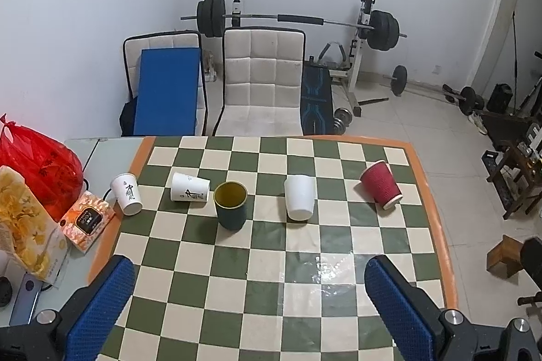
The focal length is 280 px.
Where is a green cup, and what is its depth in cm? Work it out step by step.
Position in the image: (229, 197)
Edge pixels: (230, 181), (230, 230)
Span in pixels = 230 − 181 = 49 px
Physical span ≈ 11.2 cm
Depth = focal length × physical span ÷ span in pixels = 280 × 11.2 ÷ 49 = 64.0 cm
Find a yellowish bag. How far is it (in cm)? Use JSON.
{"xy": [10, 216], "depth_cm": 39.8}
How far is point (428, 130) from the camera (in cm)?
204.8
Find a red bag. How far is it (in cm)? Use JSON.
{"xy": [51, 168], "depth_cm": 60.3}
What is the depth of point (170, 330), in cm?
48.9
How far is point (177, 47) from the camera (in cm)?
122.3
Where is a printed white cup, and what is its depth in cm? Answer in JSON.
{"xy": [125, 187], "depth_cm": 64.7}
